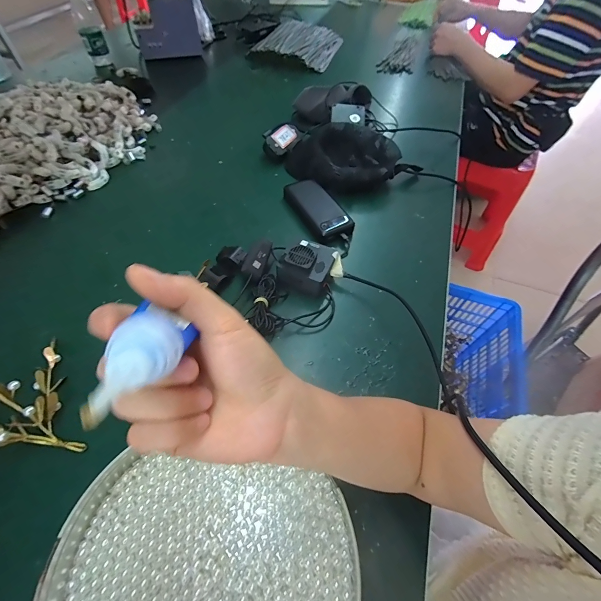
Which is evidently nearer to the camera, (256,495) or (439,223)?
(256,495)

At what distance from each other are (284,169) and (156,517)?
622mm

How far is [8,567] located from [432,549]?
1.494ft

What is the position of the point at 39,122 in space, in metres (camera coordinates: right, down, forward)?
(-0.511, -0.348, 0.605)

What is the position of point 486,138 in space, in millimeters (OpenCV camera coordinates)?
(643, -562, 1066)

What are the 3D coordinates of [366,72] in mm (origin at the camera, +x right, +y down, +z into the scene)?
(212, -730, 982)

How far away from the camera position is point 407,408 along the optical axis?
1.025 feet

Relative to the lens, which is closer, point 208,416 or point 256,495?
point 208,416

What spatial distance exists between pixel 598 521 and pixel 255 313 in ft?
1.207

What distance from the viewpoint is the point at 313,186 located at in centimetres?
61.0

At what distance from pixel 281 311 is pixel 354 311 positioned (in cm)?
11.5

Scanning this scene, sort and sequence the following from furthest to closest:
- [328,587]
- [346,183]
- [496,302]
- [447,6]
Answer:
[447,6]
[496,302]
[346,183]
[328,587]

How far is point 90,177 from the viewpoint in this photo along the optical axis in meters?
0.605

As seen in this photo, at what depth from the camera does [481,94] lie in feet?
3.405

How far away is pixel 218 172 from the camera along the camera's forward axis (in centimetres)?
67.0

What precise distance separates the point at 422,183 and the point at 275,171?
31.8 centimetres

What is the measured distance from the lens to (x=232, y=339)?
16.2 centimetres

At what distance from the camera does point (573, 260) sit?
46.80 inches

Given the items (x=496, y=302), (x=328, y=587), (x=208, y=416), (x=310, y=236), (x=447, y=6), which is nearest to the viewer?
(x=208, y=416)

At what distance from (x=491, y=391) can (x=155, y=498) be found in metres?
0.909

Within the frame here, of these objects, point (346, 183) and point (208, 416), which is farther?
point (346, 183)

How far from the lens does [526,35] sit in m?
0.880

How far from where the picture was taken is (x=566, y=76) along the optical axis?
2.843 feet
